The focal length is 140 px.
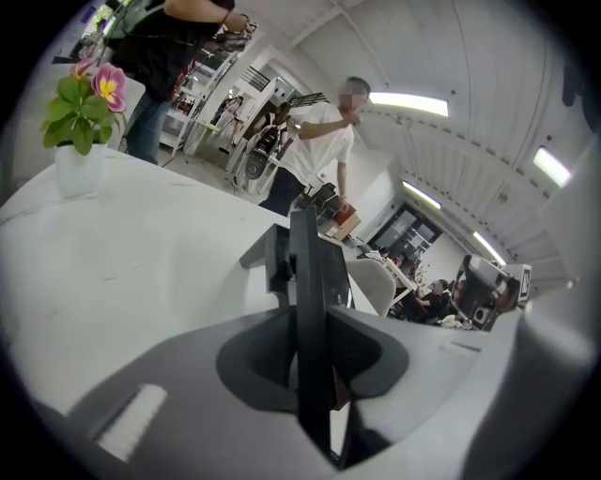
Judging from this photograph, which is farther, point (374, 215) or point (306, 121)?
point (374, 215)

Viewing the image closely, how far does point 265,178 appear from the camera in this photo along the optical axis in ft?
9.267

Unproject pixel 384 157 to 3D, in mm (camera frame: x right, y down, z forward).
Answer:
(2252, -2235, 3216)

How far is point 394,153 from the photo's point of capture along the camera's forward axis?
9.789 feet

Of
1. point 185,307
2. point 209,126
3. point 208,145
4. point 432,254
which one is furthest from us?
point 432,254

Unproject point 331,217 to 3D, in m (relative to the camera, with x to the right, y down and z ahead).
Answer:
(0.722, -0.539, 3.434)

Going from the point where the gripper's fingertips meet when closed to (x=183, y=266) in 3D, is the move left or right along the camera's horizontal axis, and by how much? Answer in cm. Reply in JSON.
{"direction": "left", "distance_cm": 14.7}

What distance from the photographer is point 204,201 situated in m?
0.246

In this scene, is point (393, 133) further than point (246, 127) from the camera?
No

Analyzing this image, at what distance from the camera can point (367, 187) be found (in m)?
3.498

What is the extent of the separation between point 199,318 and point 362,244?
584.9 cm

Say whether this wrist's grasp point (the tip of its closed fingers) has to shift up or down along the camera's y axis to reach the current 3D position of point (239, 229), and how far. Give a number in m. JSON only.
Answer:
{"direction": "up", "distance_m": 0.072}

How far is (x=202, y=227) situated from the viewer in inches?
7.84

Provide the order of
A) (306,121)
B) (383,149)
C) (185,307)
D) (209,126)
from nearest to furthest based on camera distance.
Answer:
(185,307), (306,121), (209,126), (383,149)

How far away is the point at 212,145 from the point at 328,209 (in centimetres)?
284.8

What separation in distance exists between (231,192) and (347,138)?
181.8 centimetres

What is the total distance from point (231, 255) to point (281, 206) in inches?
34.06

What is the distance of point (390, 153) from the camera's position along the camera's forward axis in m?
3.115

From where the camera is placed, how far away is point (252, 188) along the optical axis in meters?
2.456

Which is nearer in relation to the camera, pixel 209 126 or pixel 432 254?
pixel 209 126

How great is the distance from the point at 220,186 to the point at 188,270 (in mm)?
2294

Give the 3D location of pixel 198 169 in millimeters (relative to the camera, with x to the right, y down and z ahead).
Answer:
(-1676, -1132, 1857)

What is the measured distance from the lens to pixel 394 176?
3.565 m

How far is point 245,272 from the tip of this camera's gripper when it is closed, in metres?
0.126

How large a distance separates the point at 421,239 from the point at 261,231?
19.287 feet

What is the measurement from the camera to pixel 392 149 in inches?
115.84

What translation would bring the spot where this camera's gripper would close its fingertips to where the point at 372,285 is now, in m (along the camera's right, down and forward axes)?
(0.391, 0.213, 0.620)
